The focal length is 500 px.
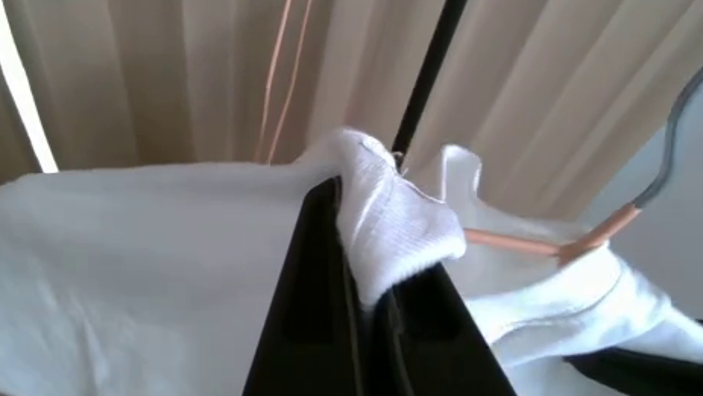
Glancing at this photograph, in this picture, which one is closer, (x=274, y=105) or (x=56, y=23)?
(x=56, y=23)

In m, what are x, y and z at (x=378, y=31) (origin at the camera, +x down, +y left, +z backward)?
(-0.247, -0.038, -0.739)

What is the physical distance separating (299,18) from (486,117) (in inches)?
18.09

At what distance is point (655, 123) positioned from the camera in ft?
4.112

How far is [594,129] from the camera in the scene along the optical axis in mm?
1183

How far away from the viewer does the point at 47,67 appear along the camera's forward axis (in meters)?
0.529

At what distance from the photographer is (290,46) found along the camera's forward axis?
0.682 m

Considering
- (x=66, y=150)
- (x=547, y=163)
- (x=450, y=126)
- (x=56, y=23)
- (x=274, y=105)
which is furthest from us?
(x=547, y=163)

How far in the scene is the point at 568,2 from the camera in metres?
0.812

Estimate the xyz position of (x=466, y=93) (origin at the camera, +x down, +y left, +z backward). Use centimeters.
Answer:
(-18.6, -20.2, -89.3)

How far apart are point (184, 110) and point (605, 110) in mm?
917

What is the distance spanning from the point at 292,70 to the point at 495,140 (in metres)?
0.515

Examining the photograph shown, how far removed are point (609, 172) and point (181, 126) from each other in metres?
1.173

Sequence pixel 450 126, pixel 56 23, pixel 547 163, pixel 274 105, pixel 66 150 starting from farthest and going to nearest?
pixel 547 163 → pixel 450 126 → pixel 274 105 → pixel 66 150 → pixel 56 23

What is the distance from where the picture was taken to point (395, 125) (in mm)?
902

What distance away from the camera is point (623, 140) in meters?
1.273

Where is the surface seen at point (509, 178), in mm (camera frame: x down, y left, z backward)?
(-47, -379, -1218)

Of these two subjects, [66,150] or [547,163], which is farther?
[547,163]

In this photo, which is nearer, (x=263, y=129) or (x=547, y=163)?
(x=263, y=129)

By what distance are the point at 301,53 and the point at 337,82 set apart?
0.077 meters

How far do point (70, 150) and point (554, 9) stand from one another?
759mm

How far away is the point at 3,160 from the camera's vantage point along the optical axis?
2.022ft

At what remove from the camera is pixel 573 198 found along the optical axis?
4.751 feet
